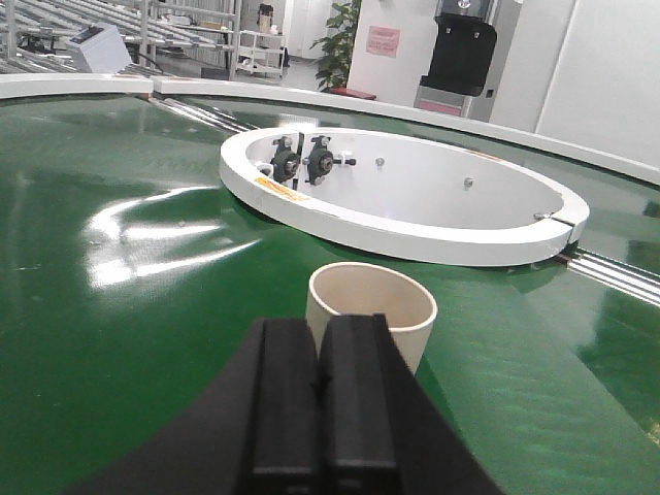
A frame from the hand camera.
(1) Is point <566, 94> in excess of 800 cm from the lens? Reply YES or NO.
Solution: NO
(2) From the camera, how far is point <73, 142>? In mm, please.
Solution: approximately 826 mm
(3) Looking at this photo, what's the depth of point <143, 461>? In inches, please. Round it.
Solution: approximately 3 in
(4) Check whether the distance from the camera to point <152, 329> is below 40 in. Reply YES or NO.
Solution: YES
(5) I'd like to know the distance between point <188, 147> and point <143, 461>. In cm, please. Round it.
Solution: approximately 88 cm
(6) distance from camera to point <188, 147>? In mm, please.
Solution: approximately 908 mm
